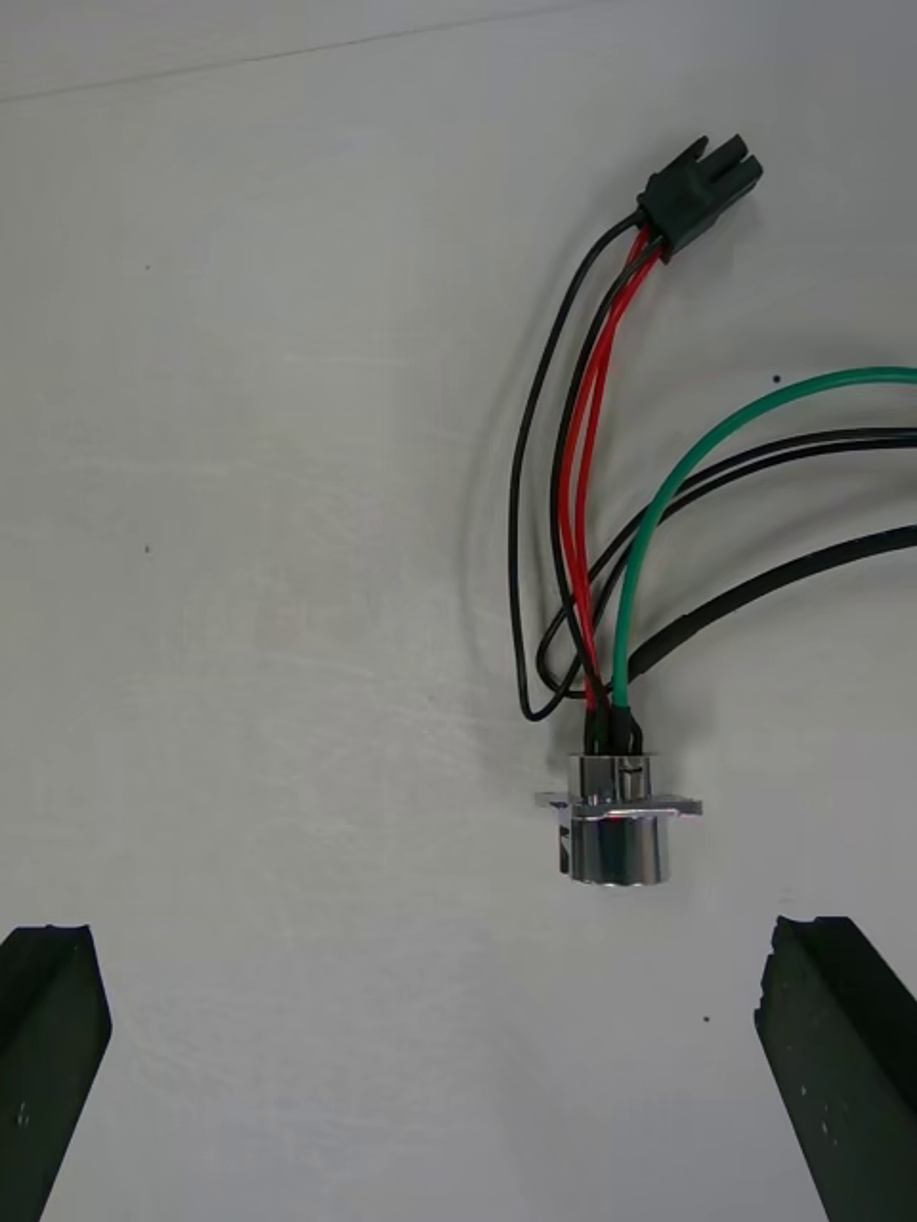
30 millimetres of clearance, enough for the plug @ (692, 193)?
yes
Can you estimate how long the plug @ (692, 193) is?
around 24 millimetres
